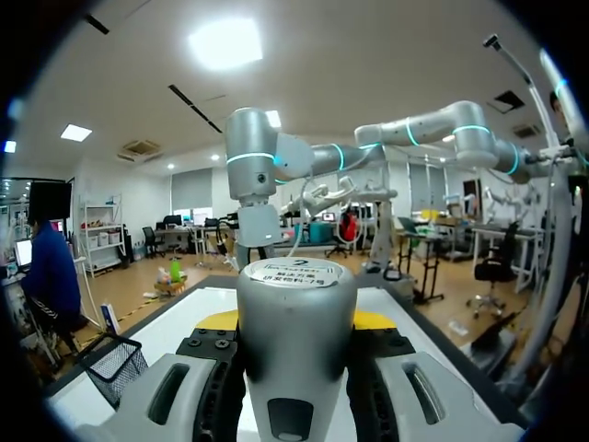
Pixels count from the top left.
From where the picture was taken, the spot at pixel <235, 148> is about 0.34 metres away.
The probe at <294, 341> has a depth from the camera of 0.06 metres.
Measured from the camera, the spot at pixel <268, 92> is 2.14 metres away.
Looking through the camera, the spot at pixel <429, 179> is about 4.06 metres away.
